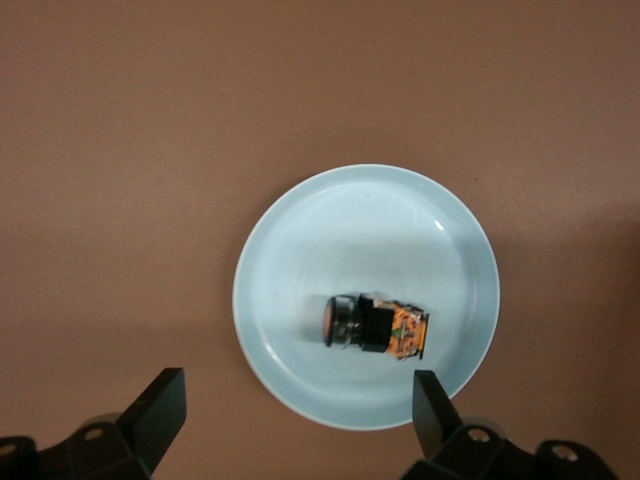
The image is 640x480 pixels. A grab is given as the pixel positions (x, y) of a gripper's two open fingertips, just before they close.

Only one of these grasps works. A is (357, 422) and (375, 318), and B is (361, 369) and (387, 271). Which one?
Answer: B

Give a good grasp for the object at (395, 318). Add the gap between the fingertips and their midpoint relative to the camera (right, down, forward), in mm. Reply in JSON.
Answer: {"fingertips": [[365, 358], [379, 280]], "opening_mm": 58, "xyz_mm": [36, 55, 281]}

